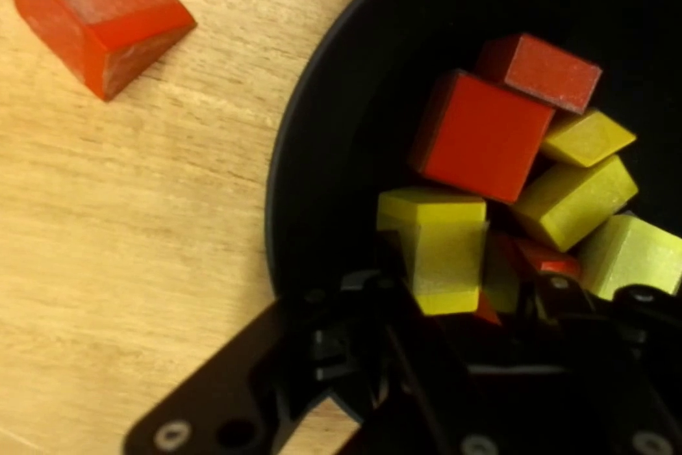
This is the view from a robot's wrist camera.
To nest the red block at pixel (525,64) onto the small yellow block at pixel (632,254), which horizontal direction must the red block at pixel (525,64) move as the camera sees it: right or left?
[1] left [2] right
[2]
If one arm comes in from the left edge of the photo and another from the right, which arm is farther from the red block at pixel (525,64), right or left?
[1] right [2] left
[2]
